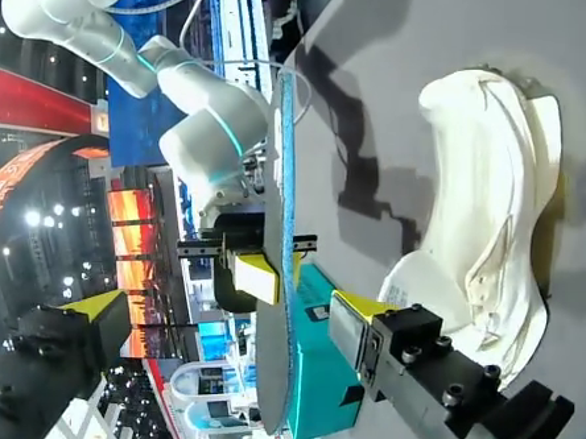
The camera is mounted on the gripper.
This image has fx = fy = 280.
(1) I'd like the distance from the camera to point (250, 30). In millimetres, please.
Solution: Estimated at 2219 mm.
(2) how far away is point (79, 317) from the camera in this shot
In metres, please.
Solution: That's 0.062 m.
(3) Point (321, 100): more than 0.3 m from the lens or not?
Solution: yes
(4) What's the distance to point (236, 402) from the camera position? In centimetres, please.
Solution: About 440.4 cm.
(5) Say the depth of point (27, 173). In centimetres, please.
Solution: Approximately 303.1 cm.
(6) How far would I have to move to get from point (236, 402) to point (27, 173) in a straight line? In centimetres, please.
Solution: approx 562.8 cm
